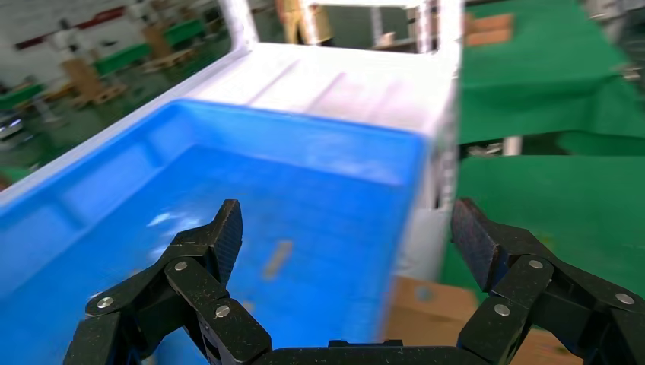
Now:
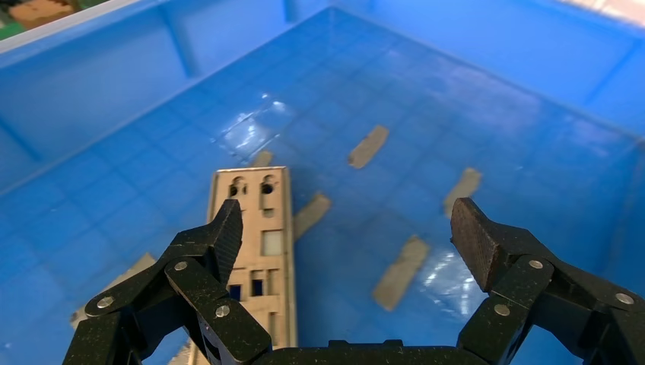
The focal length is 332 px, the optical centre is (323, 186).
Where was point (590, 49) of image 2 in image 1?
[338, 133]
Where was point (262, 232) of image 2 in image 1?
hidden
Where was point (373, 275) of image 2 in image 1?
hidden
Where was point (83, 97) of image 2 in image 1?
out of view
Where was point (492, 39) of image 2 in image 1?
[288, 137]
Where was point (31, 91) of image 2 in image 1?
out of view
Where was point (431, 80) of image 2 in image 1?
[259, 173]
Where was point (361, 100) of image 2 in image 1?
[207, 201]
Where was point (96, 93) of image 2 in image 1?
out of view
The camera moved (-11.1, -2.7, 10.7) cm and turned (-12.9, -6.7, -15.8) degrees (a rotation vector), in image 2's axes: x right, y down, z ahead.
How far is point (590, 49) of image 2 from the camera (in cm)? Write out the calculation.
Same point in image 1: (338, 133)
Lens distortion: small
With the camera's turn undone = (338, 133) rotated by (12.9, 6.7, 15.8) degrees = (405, 64)
Disparity in x = 405 - 590 = -185 px
Pixels from centre = 405 - 323 = 82 px
Depth = (focal length × move right - pixels from centre × move ahead) / disparity = (332 × (-11.1) - 82 × 10.7) / (-185) = (-3685.2 - 877.4) / (-185) = -4562.6 / (-185) = 24.7 cm
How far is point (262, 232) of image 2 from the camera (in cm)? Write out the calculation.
Same point in image 1: hidden, so can't triangulate
Estimated depth ≈ 18.5 cm
